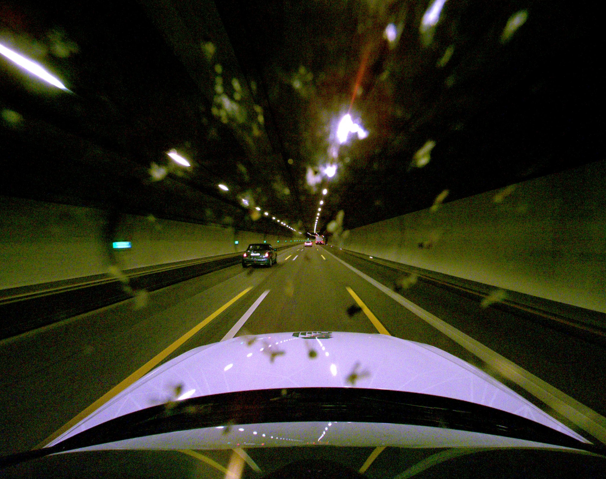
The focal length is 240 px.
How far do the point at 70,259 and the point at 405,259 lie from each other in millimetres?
16164

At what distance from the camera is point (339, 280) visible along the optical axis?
30.1 feet

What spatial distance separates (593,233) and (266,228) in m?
47.1

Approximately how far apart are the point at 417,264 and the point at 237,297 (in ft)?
31.9

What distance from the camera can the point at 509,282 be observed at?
6.72 meters

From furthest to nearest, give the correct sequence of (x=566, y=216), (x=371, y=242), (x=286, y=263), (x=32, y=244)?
(x=371, y=242)
(x=286, y=263)
(x=32, y=244)
(x=566, y=216)

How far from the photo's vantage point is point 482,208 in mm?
8089

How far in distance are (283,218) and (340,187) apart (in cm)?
2387

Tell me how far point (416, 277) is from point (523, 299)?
3.90 metres

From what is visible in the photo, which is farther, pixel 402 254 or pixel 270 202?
pixel 270 202

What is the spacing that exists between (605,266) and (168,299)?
9.82m

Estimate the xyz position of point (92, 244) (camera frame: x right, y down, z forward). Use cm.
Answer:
(-957, 20, 1133)

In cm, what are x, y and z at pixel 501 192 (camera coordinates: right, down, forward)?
(598, -140, 719)

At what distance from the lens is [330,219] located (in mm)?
41093

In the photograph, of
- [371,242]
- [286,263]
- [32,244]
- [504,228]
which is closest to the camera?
[504,228]

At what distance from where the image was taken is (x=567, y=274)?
17.4 ft

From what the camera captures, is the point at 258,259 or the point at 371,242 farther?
the point at 371,242

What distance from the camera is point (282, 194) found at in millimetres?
19738

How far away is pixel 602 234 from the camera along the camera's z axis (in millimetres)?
4772

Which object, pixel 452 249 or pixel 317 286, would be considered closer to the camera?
pixel 317 286

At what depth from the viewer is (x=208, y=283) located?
354 inches

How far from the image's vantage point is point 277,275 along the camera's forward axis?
10856 millimetres

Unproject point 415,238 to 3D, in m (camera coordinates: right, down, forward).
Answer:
(6.31, -0.04, 13.55)
